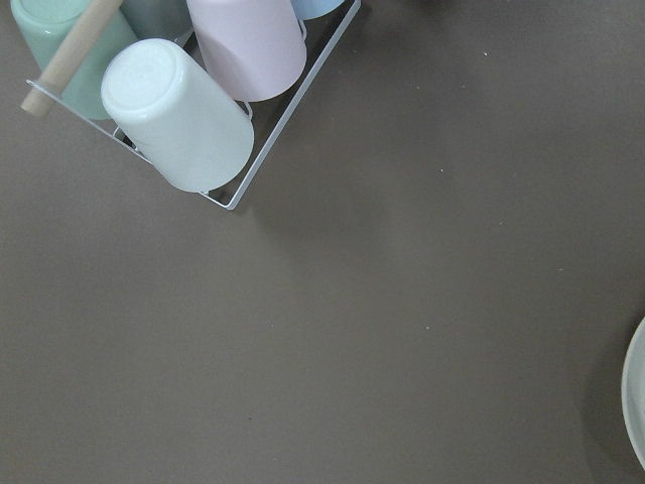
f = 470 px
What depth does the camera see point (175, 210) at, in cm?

42.9 centimeters.

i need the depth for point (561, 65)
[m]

0.402 meters.

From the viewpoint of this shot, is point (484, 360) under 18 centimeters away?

No.

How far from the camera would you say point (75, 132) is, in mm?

451 millimeters.

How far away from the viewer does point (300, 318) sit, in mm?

403 millimeters.

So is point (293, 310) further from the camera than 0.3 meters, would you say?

Yes.

